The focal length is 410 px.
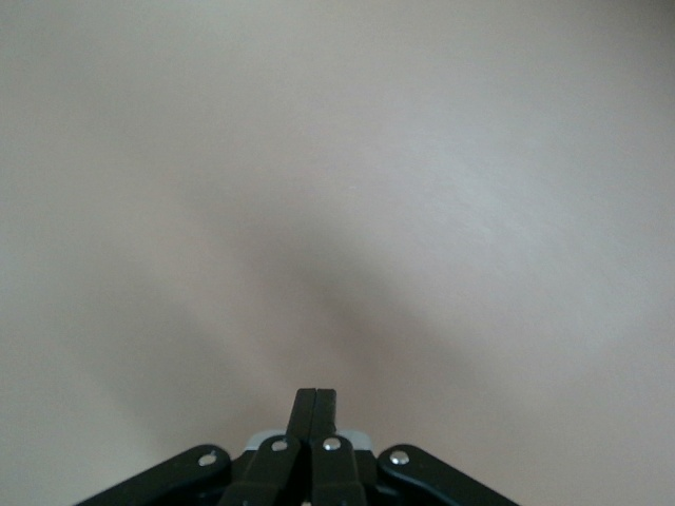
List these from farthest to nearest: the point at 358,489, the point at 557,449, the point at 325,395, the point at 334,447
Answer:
the point at 557,449
the point at 325,395
the point at 334,447
the point at 358,489

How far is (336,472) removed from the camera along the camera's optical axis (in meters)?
0.100

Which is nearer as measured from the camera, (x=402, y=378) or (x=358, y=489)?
(x=358, y=489)

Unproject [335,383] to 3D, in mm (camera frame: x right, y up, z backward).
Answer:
(-4, -108, -352)

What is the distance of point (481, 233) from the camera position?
0.342 metres

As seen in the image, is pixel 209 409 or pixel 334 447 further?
pixel 209 409

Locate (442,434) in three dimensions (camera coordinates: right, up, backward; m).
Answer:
(0.087, -0.152, -0.349)

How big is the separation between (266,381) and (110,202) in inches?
9.02

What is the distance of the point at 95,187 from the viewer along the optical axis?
0.397 metres

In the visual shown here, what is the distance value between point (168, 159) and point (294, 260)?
160 millimetres

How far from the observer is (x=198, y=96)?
0.387 m

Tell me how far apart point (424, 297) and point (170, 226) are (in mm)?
245

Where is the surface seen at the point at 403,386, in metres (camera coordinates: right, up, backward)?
(0.053, -0.110, -0.348)

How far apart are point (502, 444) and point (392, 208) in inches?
8.58

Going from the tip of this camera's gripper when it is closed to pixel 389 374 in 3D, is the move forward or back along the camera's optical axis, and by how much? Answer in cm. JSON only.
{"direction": "forward", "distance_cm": 18.6}

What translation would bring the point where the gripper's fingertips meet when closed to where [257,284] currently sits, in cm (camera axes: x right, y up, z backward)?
(-6.4, 3.8, -20.2)

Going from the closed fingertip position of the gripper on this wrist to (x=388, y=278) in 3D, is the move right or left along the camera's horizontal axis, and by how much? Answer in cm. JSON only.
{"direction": "right", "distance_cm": 5.2}

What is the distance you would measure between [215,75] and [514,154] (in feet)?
0.917

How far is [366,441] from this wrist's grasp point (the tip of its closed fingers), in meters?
0.124

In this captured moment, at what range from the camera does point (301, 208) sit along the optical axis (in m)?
0.369

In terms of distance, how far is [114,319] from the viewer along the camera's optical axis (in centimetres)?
38.1

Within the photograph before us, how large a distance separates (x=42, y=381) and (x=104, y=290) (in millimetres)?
113

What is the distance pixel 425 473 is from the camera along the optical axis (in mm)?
102

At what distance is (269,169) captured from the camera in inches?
14.73

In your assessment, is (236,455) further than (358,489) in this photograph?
Yes

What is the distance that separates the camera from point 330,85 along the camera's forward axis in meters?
0.364

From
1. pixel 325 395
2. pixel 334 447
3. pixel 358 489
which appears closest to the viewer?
pixel 358 489
